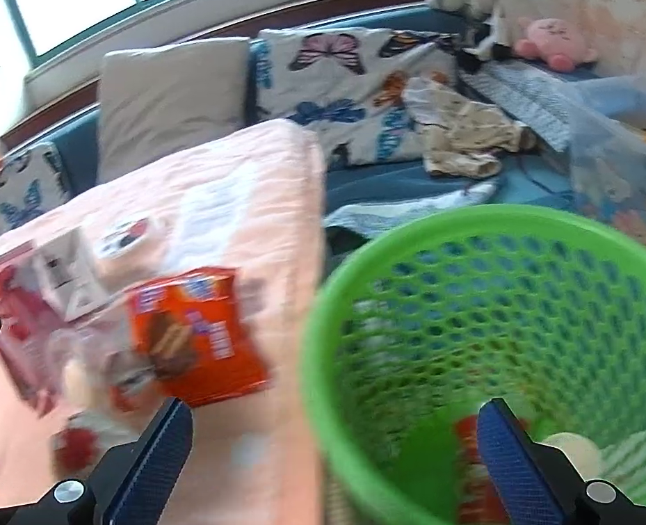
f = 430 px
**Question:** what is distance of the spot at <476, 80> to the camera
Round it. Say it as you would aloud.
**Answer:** one hundred fourteen centimetres

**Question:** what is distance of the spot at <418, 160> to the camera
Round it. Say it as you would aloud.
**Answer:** one hundred six centimetres

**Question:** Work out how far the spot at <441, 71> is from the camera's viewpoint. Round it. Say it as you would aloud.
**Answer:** one hundred fourteen centimetres

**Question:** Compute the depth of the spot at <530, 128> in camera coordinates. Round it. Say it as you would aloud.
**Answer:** ninety-one centimetres

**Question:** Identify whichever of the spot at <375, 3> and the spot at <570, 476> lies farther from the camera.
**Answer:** the spot at <375, 3>

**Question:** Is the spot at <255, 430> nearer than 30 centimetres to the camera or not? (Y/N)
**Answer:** Y

